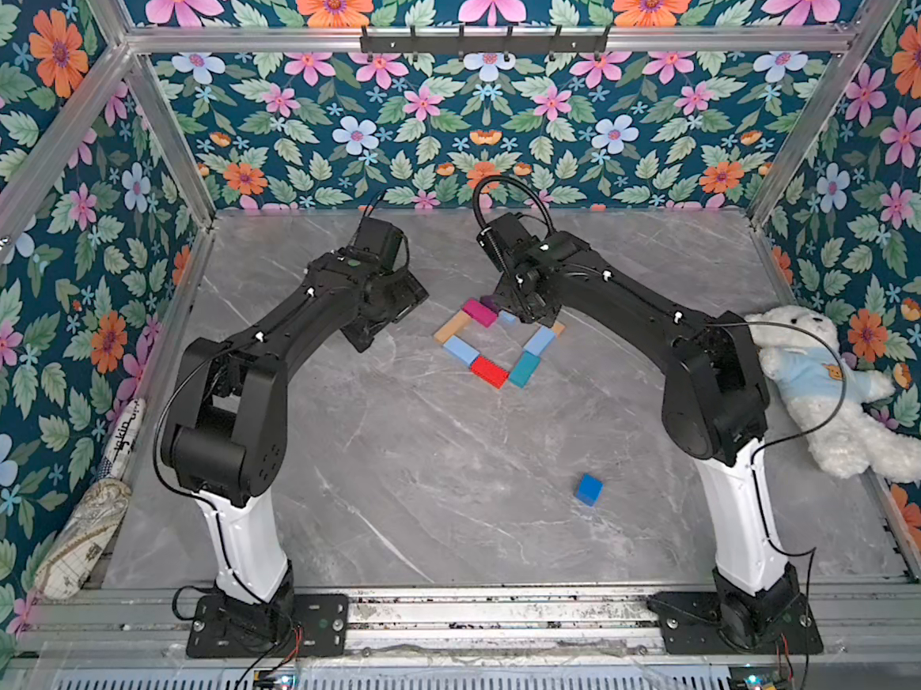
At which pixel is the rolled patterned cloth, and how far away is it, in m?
(74, 558), 0.779 m
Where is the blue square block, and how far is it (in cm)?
(589, 491), 85.1 cm
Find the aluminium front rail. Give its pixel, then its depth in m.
(912, 623), 0.764 m
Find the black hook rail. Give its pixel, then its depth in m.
(509, 43), 0.934 m
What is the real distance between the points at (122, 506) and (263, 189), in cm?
63.7
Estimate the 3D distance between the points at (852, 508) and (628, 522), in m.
0.331
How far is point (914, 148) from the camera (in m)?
0.859
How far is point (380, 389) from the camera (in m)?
0.974
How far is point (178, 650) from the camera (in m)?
0.733
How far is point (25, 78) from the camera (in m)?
0.767
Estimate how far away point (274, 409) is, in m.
0.510
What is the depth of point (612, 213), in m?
1.243
